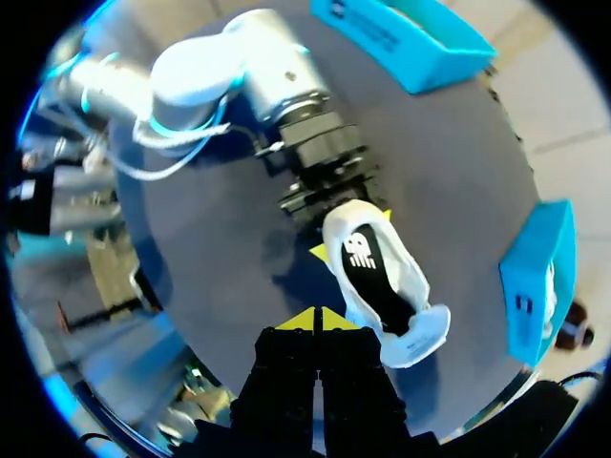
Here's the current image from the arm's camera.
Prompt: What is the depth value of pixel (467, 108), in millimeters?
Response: roughly 305mm

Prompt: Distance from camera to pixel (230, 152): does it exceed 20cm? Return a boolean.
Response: true

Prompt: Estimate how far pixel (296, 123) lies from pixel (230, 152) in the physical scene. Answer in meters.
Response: roughly 0.165m

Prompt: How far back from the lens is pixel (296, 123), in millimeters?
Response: roughly 182mm

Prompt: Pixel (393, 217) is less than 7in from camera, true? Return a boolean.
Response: false

